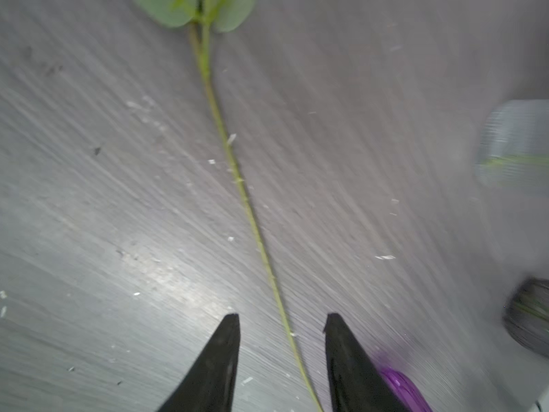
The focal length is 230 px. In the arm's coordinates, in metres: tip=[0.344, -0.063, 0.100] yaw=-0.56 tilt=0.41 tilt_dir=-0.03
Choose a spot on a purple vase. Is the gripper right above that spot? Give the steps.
Purple vase: at (403, 387)
Spot straight below the gripper: (236, 237)
Error right in the image: about 0.178 m
Error up in the image: about -0.192 m
Image right, in the arm's axes = (cos(yaw), sin(yaw)) = (cos(-0.56), sin(-0.56)) = (0.847, -0.531)
Image up, in the arm's axes = (-sin(yaw), cos(yaw)) = (0.531, 0.847)
Move = error right * image right + error up * image up = 0.178 * (0.847, -0.531) + (-0.192) * (0.531, 0.847) = (0.049, -0.257) m
Target = tip + move = (0.344, -0.063) + (0.049, -0.257) = (0.393, -0.320) m
Distance to move = sqrt(0.049^2 + (-0.257)^2) = 0.262 m
Lined up (within 0.02 m)? 0.262 >= 0.02, so no
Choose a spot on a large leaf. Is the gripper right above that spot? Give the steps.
Large leaf: at (227, 20)
Spot straight below the gripper: (236, 237)
Error right in the image: about 0.000 m
Error up in the image: about 0.133 m
Image right, in the arm's axes = (cos(yaw), sin(yaw)) = (cos(-0.56), sin(-0.56)) = (0.847, -0.531)
Image up, in the arm's axes = (-sin(yaw), cos(yaw)) = (0.531, 0.847)
Move = error right * image right + error up * image up = 0.000 * (0.847, -0.531) + 0.133 * (0.531, 0.847) = (0.071, 0.113) m
Target = tip + move = (0.344, -0.063) + (0.071, 0.113) = (0.415, 0.050) m
Distance to move = sqrt(0.071^2 + 0.113^2) = 0.133 m
Lined up (within 0.02 m)? 0.133 >= 0.02, so no
